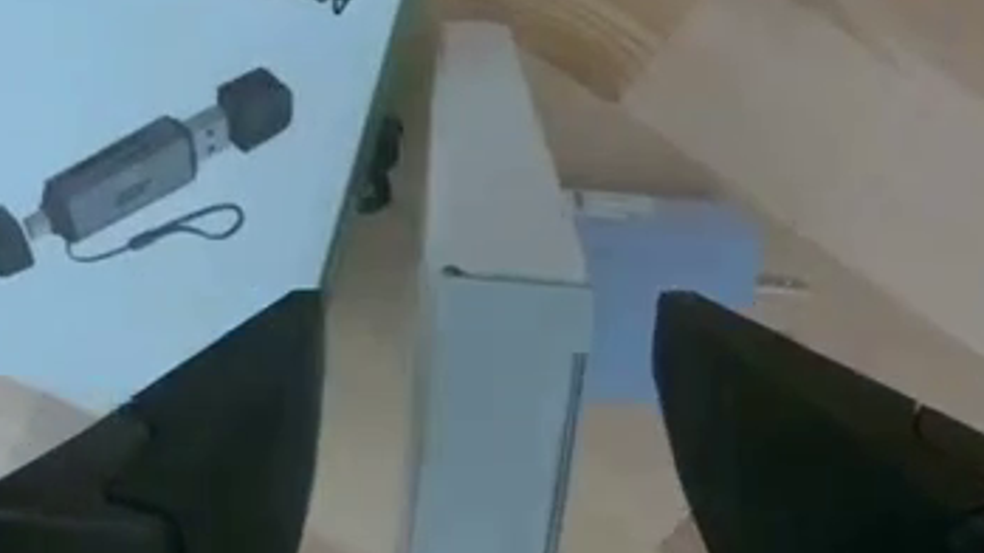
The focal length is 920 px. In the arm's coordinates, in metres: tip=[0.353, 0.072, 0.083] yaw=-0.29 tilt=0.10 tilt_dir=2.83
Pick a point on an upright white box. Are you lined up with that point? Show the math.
Upright white box: at (486, 356)
Spot straight below the gripper: (492, 322)
Offset right in the image ≈ -0.001 m
Offset up in the image ≈ 0.007 m (as if seen from straight overhead; perspective puts the point's pixel below the landing spot)
Image right, in the arm's axes = (cos(yaw), sin(yaw)) = (cos(-0.29), sin(-0.29)) = (0.958, -0.286)
Image up, in the arm's axes = (-sin(yaw), cos(yaw)) = (0.286, 0.958)
Move = offset right * image right + offset up * image up = -0.001 * (0.958, -0.286) + 0.007 * (0.286, 0.958) = (0.001, 0.007) m
New position = tip + move = (0.353, 0.072) + (0.001, 0.007) = (0.354, 0.079) m
Distance to move = sqrt(0.001^2 + 0.007^2) = 0.007 m
Lined up (within 0.02 m)? 0.007 < 0.02, so yes
